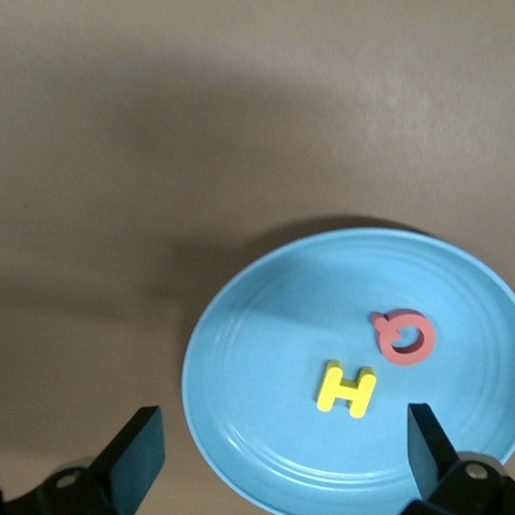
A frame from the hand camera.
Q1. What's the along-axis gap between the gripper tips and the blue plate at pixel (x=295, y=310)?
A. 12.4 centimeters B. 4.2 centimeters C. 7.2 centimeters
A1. C

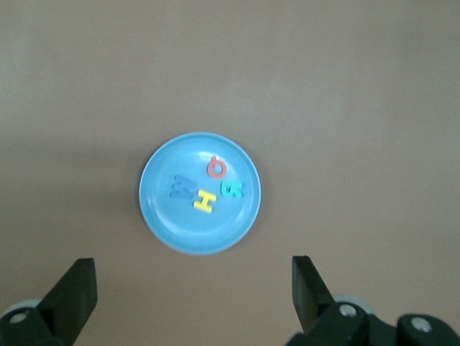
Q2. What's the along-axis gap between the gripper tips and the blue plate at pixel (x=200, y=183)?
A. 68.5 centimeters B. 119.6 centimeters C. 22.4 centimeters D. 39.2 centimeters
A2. D

